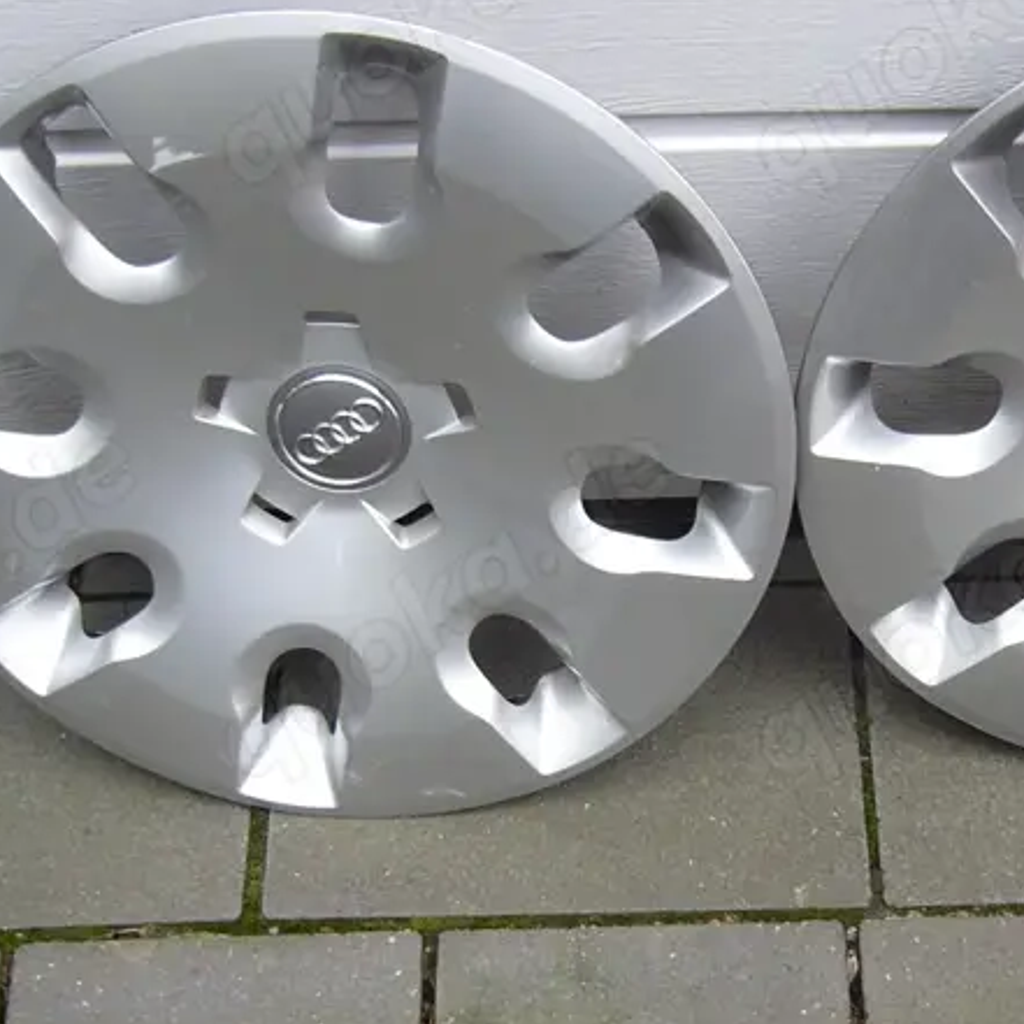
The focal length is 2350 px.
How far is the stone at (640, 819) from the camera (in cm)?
122.8
